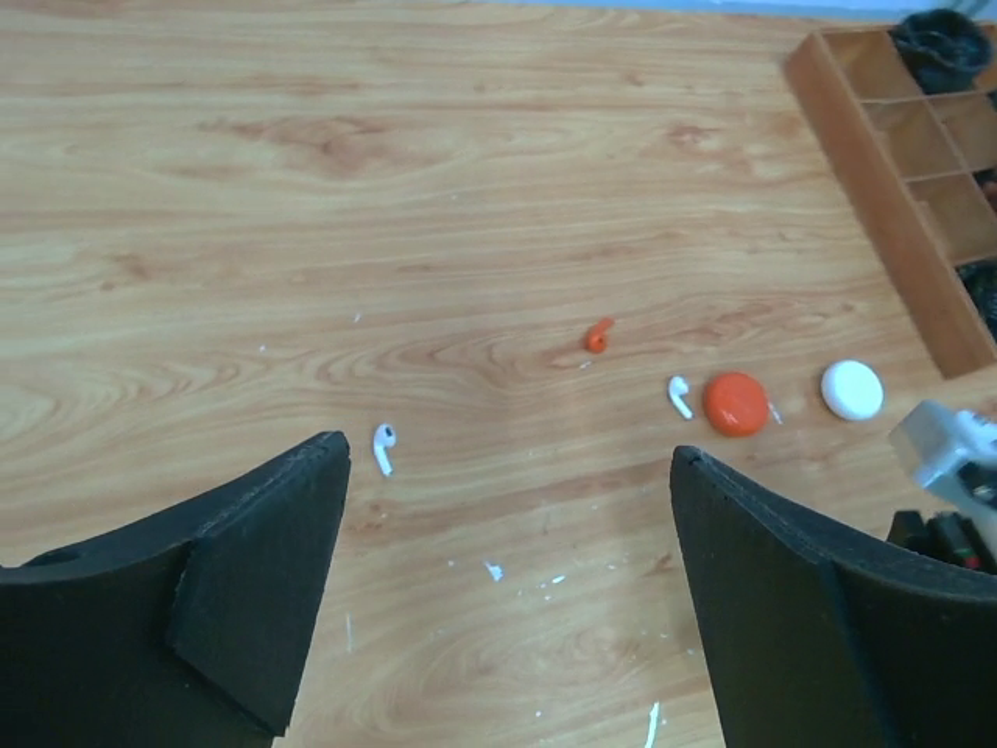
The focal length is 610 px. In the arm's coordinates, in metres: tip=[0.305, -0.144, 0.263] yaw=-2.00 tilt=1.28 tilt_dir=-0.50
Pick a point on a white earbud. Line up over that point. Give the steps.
White earbud: pixel (385, 440)
Spot straight below the gripper: (413, 560)
Gap right in the image ≈ -0.024 m
Gap up in the image ≈ 0.072 m
Image right, in the arm's axes = (cos(yaw), sin(yaw)) = (cos(-2.00), sin(-2.00)) = (-0.416, -0.909)
Image up, in the arm's axes = (-sin(yaw), cos(yaw)) = (0.909, -0.416)
Move = gap right × image right + gap up × image up = -0.024 × (-0.416, -0.909) + 0.072 × (0.909, -0.416) = (0.075, -0.008) m
New position = tip + move = (0.305, -0.144) + (0.075, -0.008) = (0.380, -0.152) m
Distance to move = √(0.075² + (-0.008)²) = 0.075 m
Already lined up (within 0.02 m)? 0.075 ≥ 0.02, so no
